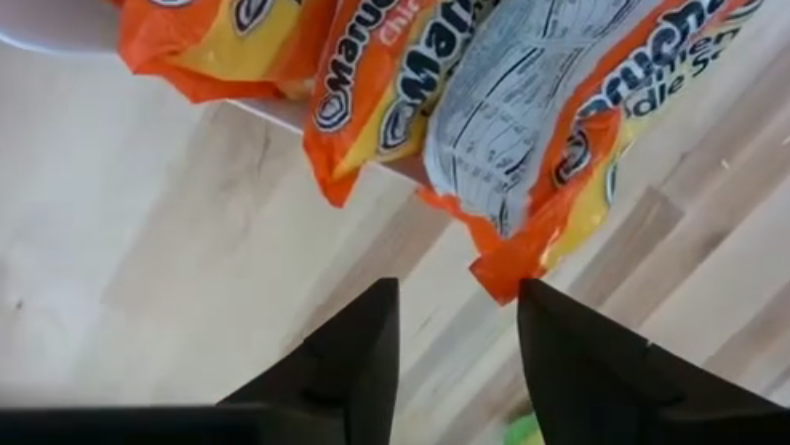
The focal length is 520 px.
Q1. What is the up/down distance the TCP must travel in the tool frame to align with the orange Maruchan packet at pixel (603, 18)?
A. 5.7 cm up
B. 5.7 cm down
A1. A.

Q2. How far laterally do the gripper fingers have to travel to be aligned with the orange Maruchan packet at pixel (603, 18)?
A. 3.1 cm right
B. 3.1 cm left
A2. A.

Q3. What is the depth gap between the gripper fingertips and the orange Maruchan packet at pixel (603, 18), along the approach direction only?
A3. 2.0 cm.

